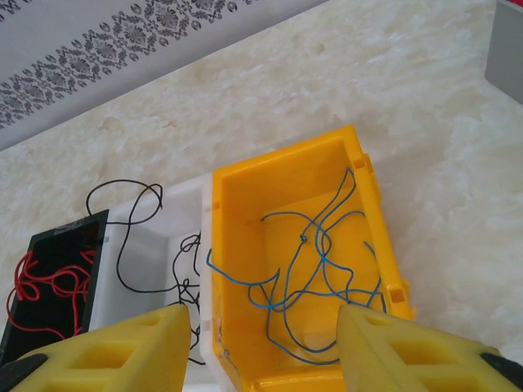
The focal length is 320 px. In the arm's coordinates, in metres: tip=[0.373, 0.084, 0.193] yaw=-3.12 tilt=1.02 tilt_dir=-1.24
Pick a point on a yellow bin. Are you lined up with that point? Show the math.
Yellow bin: at (237, 245)
Where the gripper would land if it went straight down: (372, 351)
Error right in the picture ≈ -0.083 m
Error up in the picture ≈ 0.078 m
Picture right, in the arm's axes = (cos(yaw), sin(yaw)) = (cos(-3.12), sin(-3.12)) = (-1.000, -0.022)
Picture up, in the arm's axes = (-sin(yaw), cos(yaw)) = (0.022, -1.000)
Move = error right · picture right + error up · picture up = -0.083 · (-1.000, -0.022) + 0.078 · (0.022, -1.000) = (0.085, -0.076) m
Target = tip + move = (0.373, 0.084) + (0.085, -0.076) = (0.458, 0.008) m
Length of the move = √(0.085² + (-0.076)²) = 0.114 m
Lined up (within 0.02 m)? 0.114 ≥ 0.02, so no
